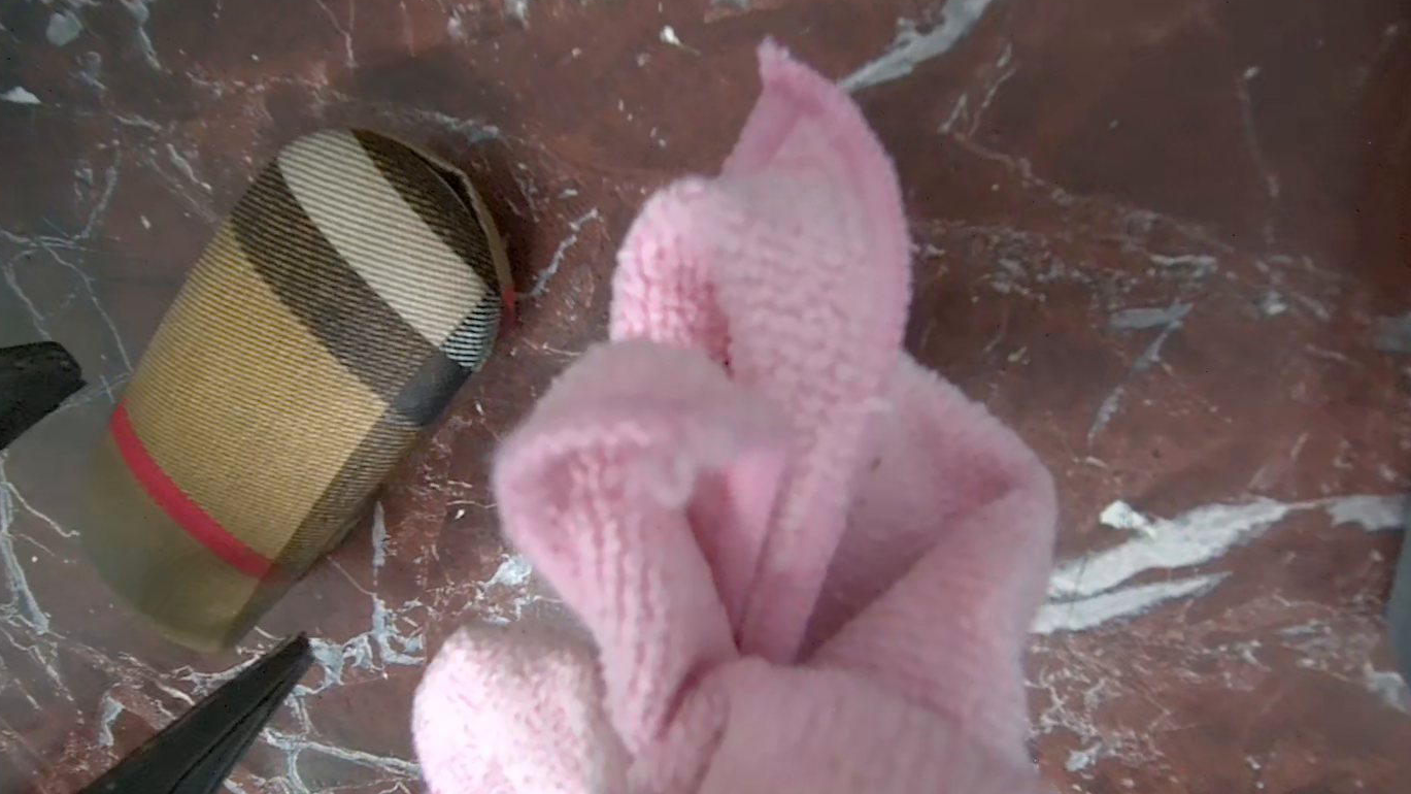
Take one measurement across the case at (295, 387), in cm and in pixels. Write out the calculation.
Actual size ≈ 5.8 cm
Endpoints: (176, 296), (396, 465)
Size in pixels = √((396 − 176)² + (465 − 296)²) = 277 px
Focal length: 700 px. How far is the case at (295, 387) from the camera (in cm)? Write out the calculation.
Distance = focal length × actual size / size in pixels = 700 × 5.8 / 277 = 14.7 cm
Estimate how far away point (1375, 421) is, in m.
0.129
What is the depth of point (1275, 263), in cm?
12.6
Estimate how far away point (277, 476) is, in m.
0.159
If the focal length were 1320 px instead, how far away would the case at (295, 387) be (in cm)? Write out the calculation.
Distance = focal length × actual size / size in pixels = 1320 × 5.8 / 277 = 27.6 cm
